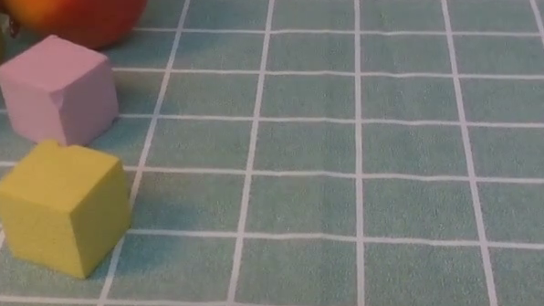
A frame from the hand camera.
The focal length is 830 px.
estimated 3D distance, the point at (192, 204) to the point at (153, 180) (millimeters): 24
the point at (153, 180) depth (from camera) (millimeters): 361
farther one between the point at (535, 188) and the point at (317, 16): point at (317, 16)
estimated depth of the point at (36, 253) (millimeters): 317
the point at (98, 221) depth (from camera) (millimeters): 312
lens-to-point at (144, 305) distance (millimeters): 304
